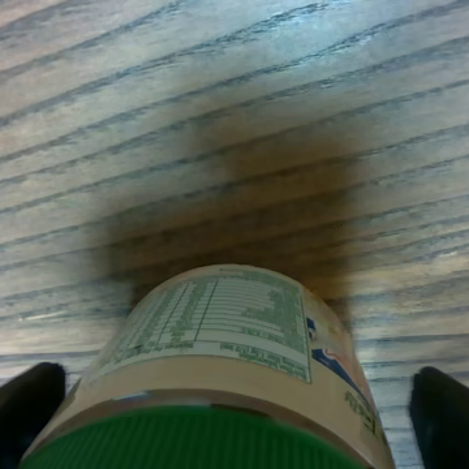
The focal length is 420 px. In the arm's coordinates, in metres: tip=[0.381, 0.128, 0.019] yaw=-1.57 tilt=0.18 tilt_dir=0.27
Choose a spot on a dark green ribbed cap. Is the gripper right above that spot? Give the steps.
Dark green ribbed cap: pixel (156, 437)
Spot straight below the gripper: (245, 333)
Offset right in the picture ≈ -0.009 m
Offset up in the picture ≈ 0.017 m (as if seen from straight overhead; perspective puts the point's pixel below the landing spot)
Picture right, in the arm's axes = (cos(yaw), sin(yaw)) = (cos(-1.57), sin(-1.57)) = (0.001, -1.000)
Picture up, in the arm's axes = (-sin(yaw), cos(yaw)) = (1.000, 0.001)
Move = offset right · picture right + offset up · picture up = -0.009 · (0.001, -1.000) + 0.017 · (1.000, 0.001) = (0.017, 0.009) m
New position = tip + move = (0.381, 0.128) + (0.017, 0.009) = (0.398, 0.137) m
Distance to move = √(0.017² + 0.009²) = 0.019 m
Lined up (within 0.02 m)? 0.019 < 0.02, so yes
